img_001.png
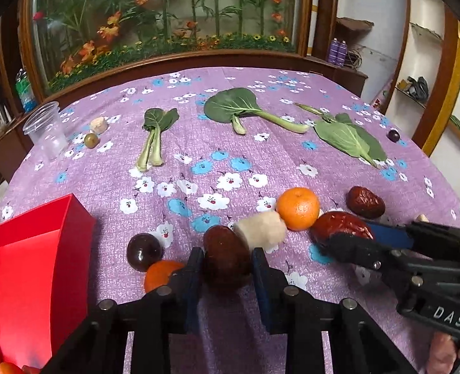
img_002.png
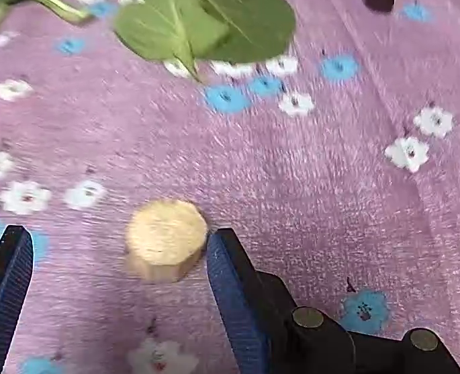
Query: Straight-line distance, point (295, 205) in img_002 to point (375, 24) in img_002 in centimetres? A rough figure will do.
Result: 17cm.
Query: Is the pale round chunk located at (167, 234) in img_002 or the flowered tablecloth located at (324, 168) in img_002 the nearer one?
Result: The pale round chunk.
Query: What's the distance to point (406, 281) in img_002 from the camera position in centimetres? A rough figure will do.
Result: 18cm.
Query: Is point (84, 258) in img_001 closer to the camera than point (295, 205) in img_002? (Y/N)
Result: Y.
